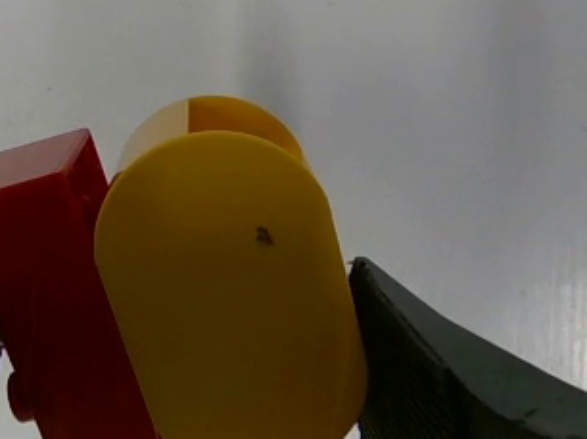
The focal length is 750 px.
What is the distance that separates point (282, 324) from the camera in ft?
0.39

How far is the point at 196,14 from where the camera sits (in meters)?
0.30

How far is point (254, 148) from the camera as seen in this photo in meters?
0.11

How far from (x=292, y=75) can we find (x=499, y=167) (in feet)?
0.28

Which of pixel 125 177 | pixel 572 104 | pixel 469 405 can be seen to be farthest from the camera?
pixel 572 104

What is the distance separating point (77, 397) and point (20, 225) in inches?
1.22

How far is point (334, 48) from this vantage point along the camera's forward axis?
296mm

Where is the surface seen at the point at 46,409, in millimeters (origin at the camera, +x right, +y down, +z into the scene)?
(-41, 32, 124)

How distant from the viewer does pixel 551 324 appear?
11.35 inches

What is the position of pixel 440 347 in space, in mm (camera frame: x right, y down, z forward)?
(19, 17, 102)

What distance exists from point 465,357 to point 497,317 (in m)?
0.20

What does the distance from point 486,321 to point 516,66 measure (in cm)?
9.6

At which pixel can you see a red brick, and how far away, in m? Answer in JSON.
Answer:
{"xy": [58, 315], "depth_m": 0.119}

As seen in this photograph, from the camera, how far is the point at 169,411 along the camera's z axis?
0.12 meters

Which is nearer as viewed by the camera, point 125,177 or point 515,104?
point 125,177

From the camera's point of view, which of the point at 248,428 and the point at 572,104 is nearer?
the point at 248,428

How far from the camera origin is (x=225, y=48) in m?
0.30

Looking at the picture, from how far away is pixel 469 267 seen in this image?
0.955ft
